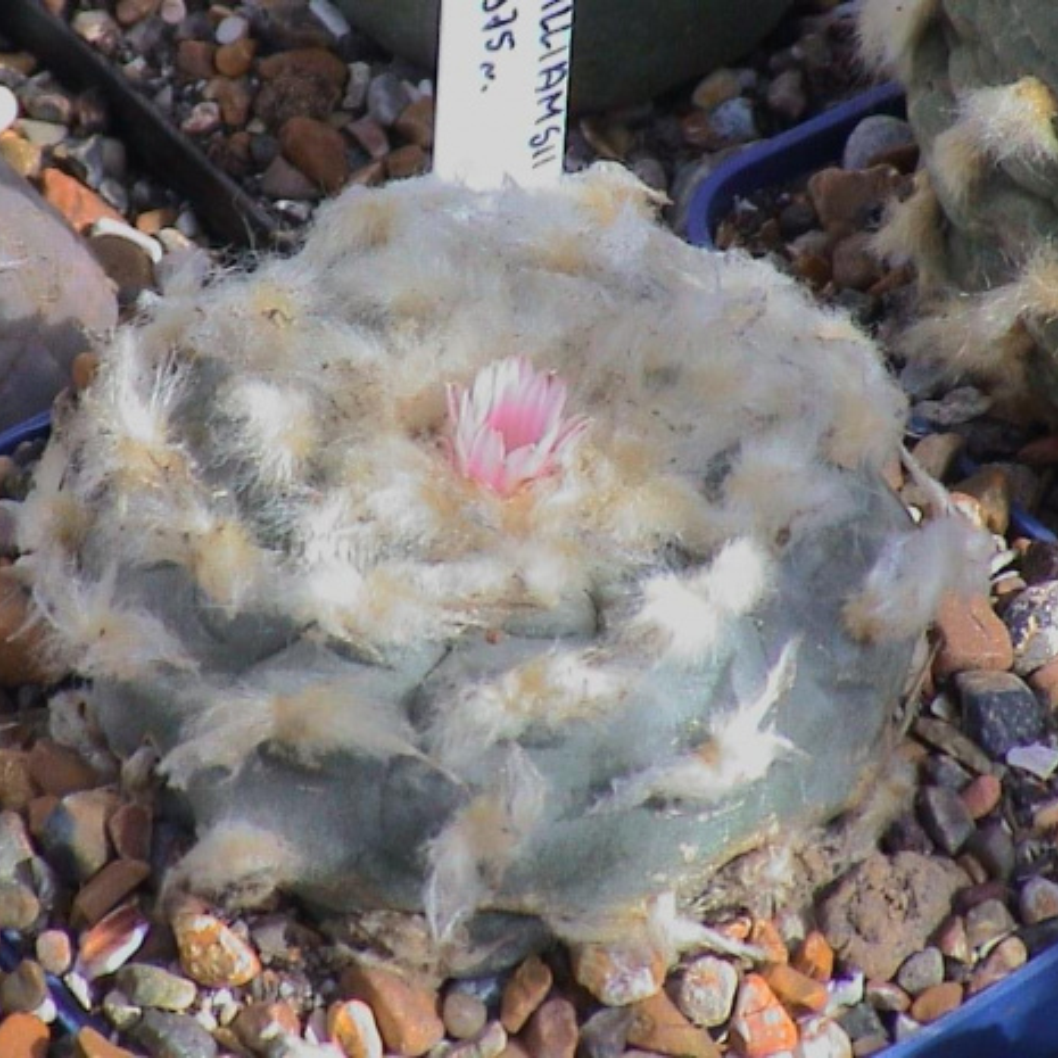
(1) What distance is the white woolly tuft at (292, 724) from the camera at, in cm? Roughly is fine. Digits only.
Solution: 33
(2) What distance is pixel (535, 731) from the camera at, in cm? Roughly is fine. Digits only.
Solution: 33
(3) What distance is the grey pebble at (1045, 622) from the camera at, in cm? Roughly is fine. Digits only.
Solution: 39
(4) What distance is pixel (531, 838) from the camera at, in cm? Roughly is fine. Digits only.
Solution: 33
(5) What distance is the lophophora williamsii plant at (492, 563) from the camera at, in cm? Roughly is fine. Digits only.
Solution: 33
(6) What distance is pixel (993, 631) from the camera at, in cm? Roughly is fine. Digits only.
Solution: 39
